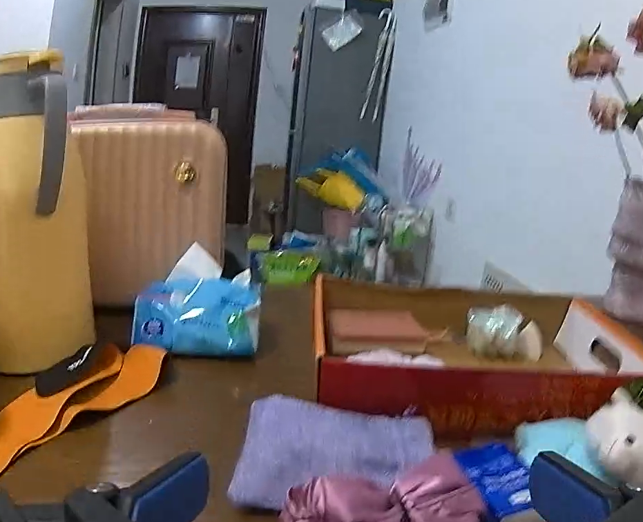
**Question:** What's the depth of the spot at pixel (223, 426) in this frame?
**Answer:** approximately 40.7 cm

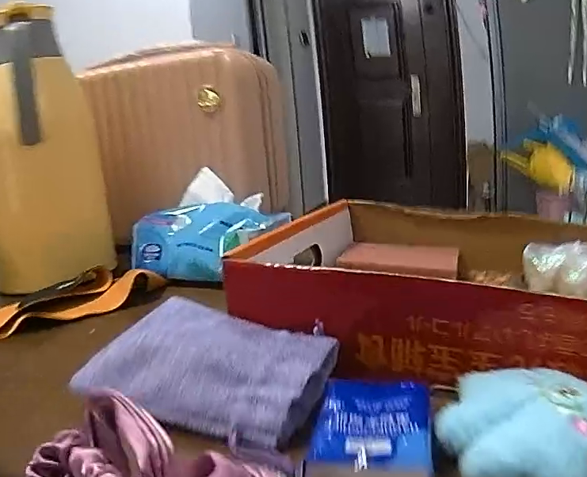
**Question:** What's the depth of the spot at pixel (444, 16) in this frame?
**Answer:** approximately 455.0 cm

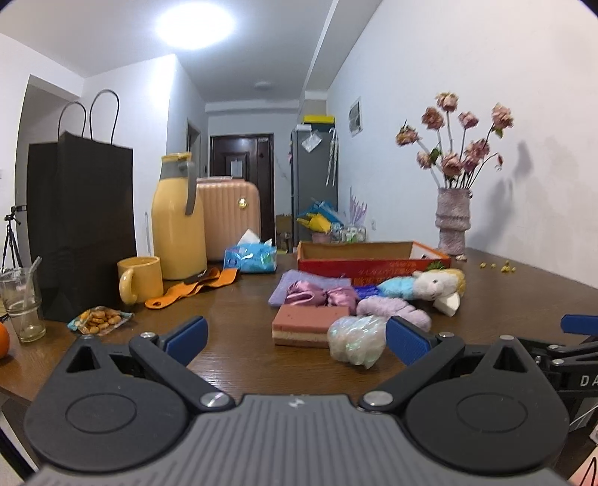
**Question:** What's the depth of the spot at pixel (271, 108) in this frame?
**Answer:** approximately 455.3 cm

